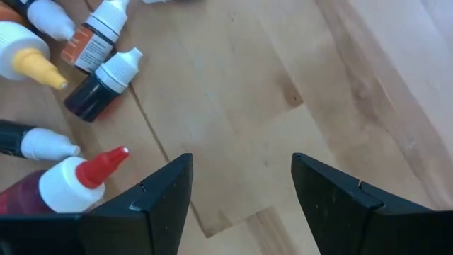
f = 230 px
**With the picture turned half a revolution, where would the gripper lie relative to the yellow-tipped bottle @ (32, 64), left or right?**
left

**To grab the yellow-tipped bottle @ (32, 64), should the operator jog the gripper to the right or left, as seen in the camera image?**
left

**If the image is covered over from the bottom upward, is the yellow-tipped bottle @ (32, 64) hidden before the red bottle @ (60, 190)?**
no

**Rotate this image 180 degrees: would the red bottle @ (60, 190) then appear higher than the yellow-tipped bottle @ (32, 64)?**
yes

